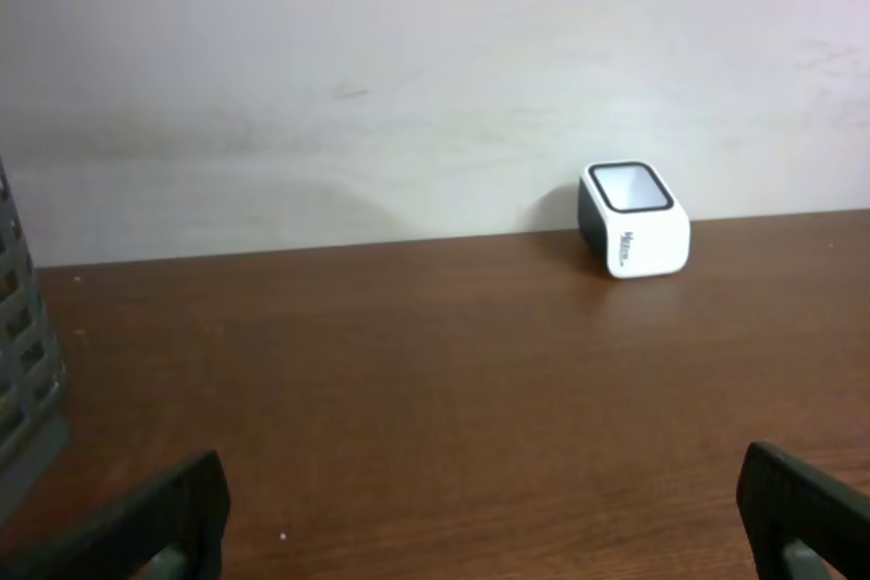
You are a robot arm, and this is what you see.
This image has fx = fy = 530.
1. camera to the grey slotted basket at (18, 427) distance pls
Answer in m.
0.303 meters.
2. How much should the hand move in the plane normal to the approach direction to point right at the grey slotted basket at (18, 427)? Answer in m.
Left 0.273 meters and down 0.133 meters.
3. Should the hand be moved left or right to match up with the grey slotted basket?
Left.
